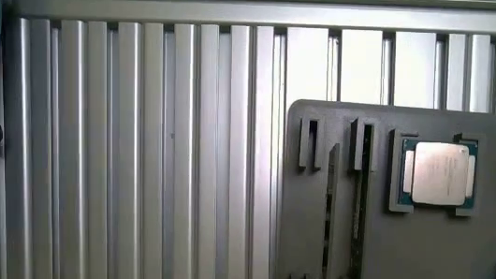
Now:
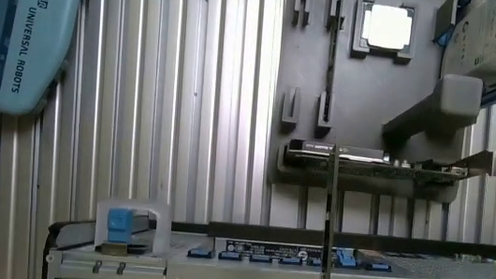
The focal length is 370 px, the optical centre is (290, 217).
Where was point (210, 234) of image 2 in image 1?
out of view
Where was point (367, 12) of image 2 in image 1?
[408, 153]
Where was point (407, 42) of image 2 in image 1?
[469, 193]
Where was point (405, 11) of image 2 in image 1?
[466, 148]
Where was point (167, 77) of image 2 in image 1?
[125, 253]
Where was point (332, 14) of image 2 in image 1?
[357, 165]
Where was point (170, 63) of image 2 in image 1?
[128, 233]
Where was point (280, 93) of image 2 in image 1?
[284, 269]
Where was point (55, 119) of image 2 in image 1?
out of view
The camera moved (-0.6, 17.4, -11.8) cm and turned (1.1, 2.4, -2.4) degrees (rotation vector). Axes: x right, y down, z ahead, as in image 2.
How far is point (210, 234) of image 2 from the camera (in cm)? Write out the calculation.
Match in image 1: out of view, so can't triangulate
Depth ≈ 37.7 cm
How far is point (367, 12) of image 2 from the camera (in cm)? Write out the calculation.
Match in image 1: (408, 153)
Lens distortion: small
Without the rotation = (408, 153) rotated by (-1.1, -2.4, 2.4) degrees = (393, 166)
Parallax in y = 166 - 12 = 154 px
Pixels from centre = 166 - 217 = -51 px
Depth = (focal length * move down - pixels from centre * move ahead) / parallax = (370 * 17.4 - (-51) * (-11.8)) / 154 = (6438 - 601.8) / 154 = 5836.2 / 154 = 37.9 cm
